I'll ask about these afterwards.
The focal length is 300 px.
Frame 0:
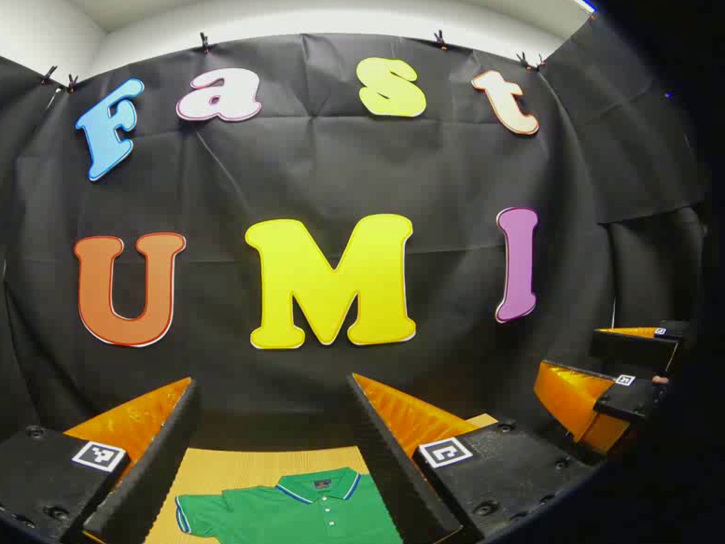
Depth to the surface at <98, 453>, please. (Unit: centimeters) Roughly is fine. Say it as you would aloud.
five centimetres
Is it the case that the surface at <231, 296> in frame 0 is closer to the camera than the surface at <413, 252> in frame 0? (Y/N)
Y
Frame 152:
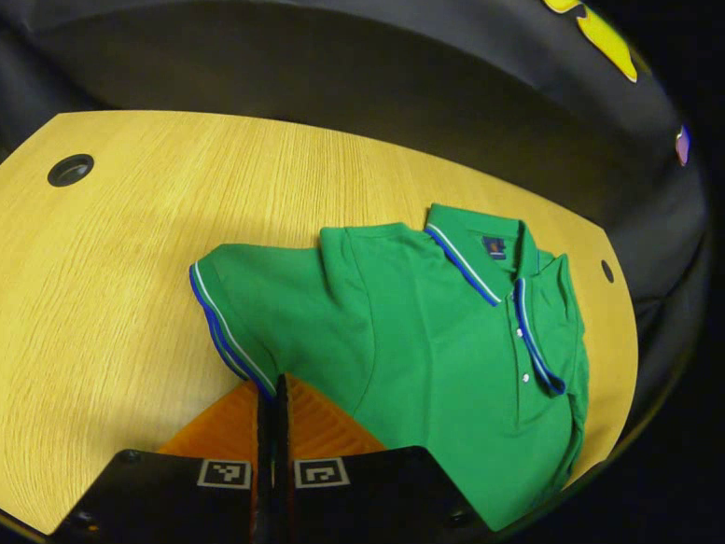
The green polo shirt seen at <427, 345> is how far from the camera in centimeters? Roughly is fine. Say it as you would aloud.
twenty-one centimetres
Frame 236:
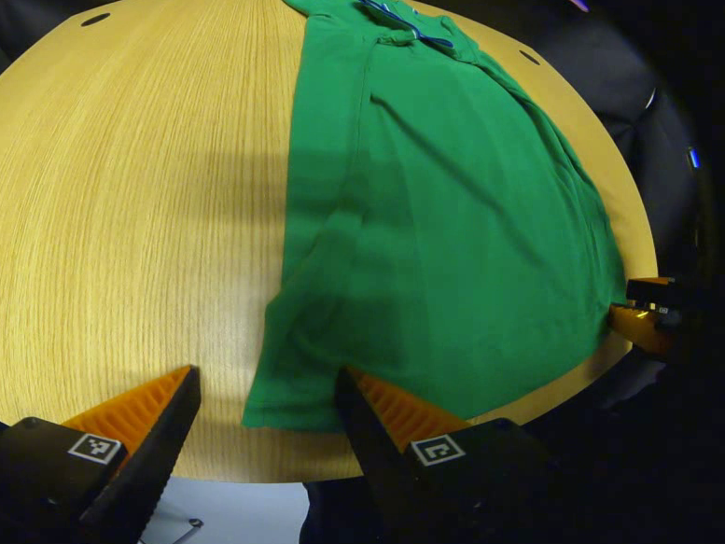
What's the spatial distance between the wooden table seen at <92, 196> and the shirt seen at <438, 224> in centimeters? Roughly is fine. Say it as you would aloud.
twenty-two centimetres
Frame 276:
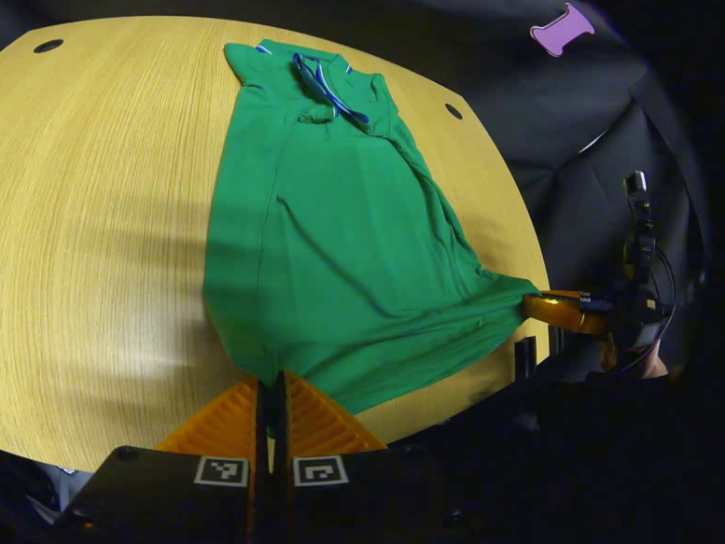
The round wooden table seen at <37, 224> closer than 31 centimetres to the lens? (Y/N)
Y
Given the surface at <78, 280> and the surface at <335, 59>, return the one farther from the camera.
the surface at <335, 59>
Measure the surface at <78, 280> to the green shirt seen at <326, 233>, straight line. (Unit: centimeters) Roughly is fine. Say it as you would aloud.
twenty-four centimetres
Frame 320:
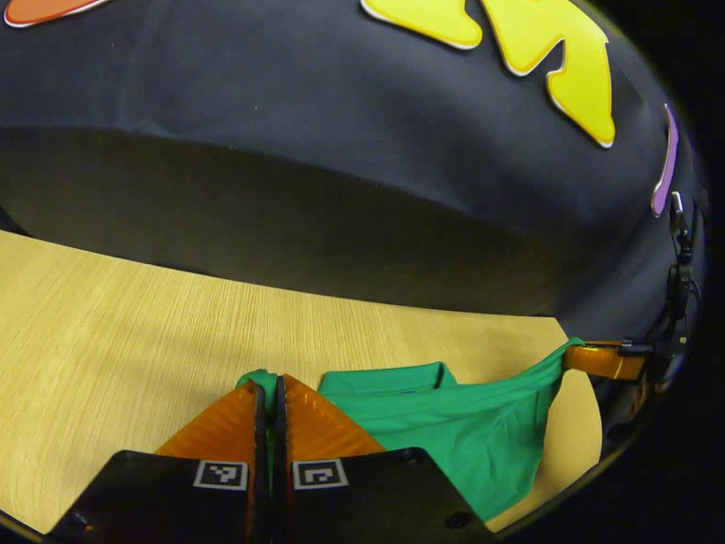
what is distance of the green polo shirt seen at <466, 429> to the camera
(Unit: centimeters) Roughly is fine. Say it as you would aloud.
twenty-six centimetres
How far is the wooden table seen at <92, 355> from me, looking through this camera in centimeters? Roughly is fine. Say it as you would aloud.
eighteen centimetres
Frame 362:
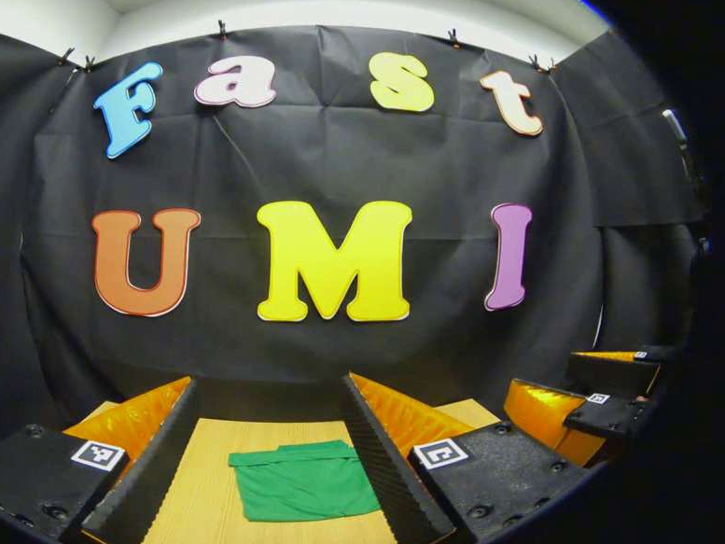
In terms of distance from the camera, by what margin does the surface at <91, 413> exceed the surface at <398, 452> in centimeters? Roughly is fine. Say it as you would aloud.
forty-three centimetres
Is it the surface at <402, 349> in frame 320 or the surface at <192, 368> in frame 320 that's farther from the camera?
the surface at <402, 349> in frame 320
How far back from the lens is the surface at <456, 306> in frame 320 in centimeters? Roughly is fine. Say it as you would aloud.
forty-five centimetres
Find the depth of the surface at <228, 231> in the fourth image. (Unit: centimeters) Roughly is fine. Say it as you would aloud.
twenty-four centimetres
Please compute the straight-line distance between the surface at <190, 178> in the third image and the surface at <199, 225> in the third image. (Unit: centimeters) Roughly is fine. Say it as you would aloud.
four centimetres
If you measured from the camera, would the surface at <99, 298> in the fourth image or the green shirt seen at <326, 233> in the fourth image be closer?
the surface at <99, 298> in the fourth image
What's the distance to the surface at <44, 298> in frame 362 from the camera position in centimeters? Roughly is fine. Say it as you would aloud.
forty-four centimetres
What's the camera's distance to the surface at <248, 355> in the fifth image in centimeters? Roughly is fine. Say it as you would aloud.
twenty-seven centimetres
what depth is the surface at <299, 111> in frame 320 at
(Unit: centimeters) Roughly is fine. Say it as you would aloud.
twenty centimetres
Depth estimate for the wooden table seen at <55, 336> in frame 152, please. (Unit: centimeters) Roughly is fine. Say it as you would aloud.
eleven centimetres
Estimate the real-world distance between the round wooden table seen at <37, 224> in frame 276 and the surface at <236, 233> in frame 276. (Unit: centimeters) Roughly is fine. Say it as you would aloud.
nineteen centimetres
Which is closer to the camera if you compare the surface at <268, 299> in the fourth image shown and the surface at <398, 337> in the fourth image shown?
the surface at <268, 299> in the fourth image shown
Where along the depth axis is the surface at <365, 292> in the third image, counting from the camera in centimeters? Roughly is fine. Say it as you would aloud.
sixteen centimetres
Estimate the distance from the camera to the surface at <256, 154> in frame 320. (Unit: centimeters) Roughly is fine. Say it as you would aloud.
twenty-one centimetres
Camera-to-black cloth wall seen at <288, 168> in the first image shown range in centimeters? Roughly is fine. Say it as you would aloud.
fifty-eight centimetres
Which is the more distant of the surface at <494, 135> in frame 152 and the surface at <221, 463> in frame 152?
the surface at <494, 135> in frame 152
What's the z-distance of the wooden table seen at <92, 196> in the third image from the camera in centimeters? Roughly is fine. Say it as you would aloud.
twelve centimetres
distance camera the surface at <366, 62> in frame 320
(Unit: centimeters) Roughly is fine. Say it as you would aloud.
eighteen centimetres
